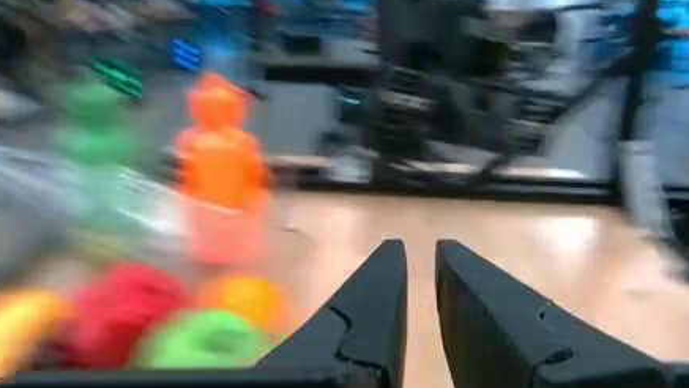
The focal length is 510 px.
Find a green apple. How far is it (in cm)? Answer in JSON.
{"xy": [208, 338], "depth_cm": 30.6}
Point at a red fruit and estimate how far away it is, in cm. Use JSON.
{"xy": [133, 298], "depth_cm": 33.0}
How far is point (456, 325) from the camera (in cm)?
9.1
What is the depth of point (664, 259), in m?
0.628
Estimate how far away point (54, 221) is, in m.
0.462
